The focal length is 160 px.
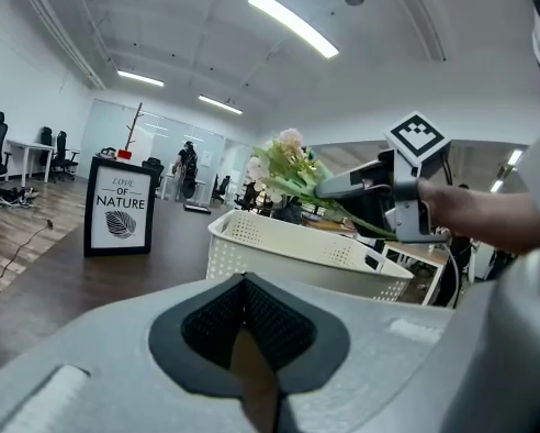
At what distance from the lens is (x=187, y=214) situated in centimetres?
75.4

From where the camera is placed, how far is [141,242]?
0.32 metres

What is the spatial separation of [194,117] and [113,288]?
5.38 meters

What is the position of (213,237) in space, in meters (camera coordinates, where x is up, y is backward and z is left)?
(-0.031, -0.222, 0.077)

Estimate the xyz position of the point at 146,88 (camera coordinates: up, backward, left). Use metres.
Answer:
(3.677, -3.132, 3.531)

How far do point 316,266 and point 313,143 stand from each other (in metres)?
3.65

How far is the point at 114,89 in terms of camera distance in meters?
2.61

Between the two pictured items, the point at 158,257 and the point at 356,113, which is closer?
the point at 158,257

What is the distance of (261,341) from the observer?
0.278ft

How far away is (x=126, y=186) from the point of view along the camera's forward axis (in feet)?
0.92

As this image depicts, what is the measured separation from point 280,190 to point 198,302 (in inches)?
9.07

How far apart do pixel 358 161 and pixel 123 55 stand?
7.02 m

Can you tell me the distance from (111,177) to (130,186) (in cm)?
4.6

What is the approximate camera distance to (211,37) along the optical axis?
6.633 feet

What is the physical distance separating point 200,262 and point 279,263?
26.0 cm

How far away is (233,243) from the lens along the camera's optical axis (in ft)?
0.72

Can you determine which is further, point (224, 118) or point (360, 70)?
point (224, 118)

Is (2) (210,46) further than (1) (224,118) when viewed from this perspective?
No

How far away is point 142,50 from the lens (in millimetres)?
2044

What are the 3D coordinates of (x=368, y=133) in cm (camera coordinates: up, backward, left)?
(132.3, -242.3, -169.6)

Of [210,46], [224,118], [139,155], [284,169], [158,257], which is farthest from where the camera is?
[224,118]

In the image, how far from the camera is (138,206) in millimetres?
310

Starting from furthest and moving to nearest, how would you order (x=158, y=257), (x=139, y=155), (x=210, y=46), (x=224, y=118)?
1. (x=224, y=118)
2. (x=139, y=155)
3. (x=210, y=46)
4. (x=158, y=257)
